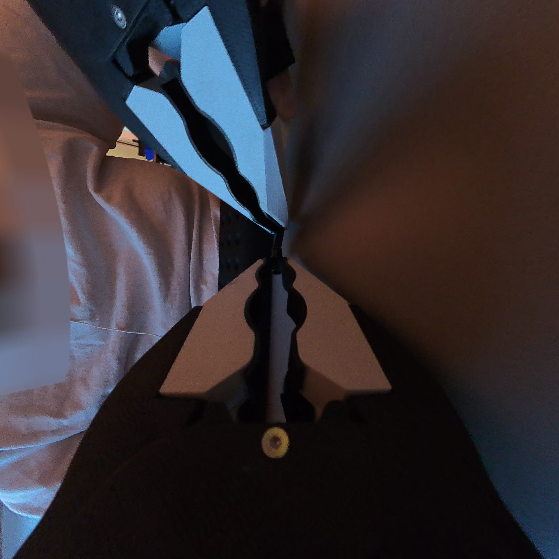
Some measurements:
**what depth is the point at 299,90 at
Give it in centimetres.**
15.4 cm

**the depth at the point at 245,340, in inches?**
3.1 in

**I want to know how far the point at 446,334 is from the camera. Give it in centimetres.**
7.5 cm

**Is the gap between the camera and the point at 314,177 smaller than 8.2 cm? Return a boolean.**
false

